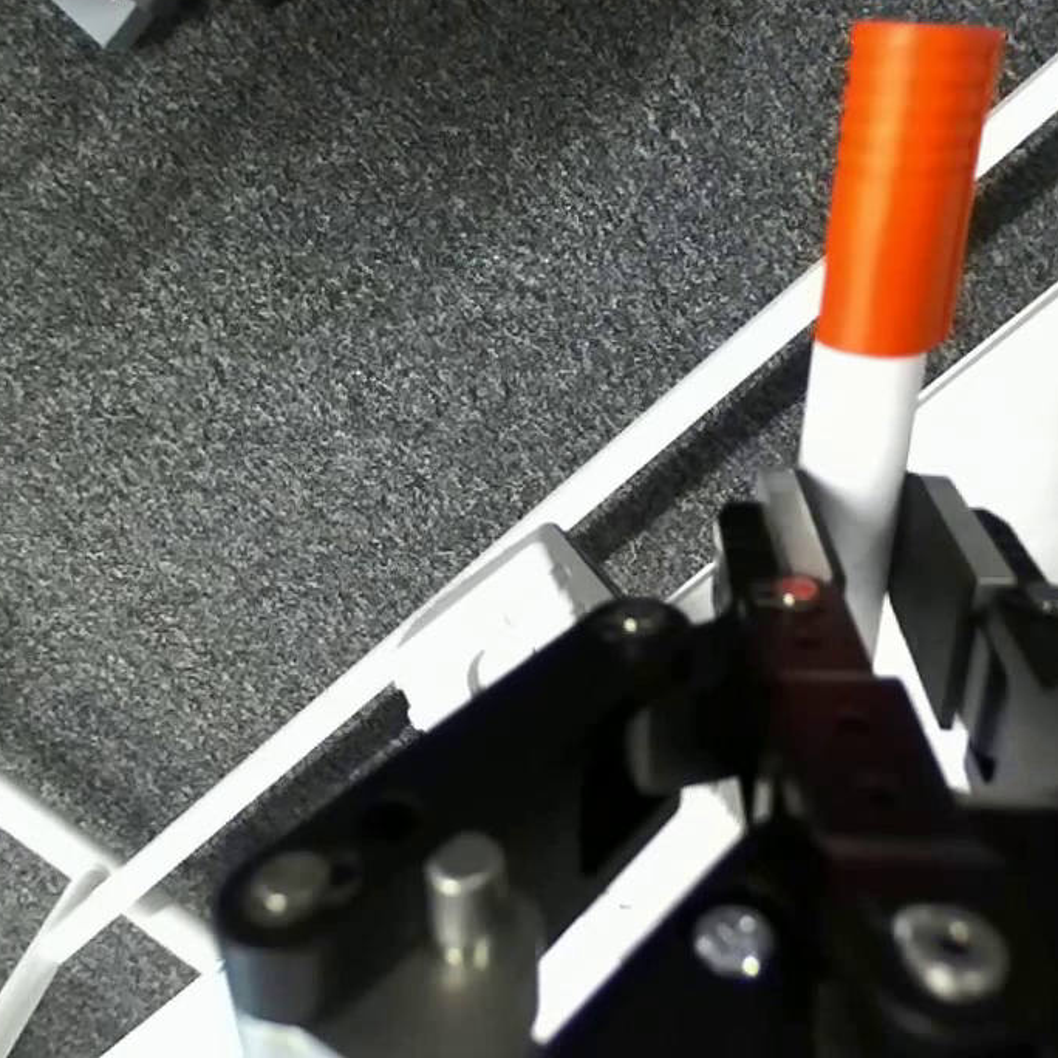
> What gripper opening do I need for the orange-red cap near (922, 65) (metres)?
0.019 m
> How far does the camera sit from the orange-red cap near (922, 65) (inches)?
5.6 in
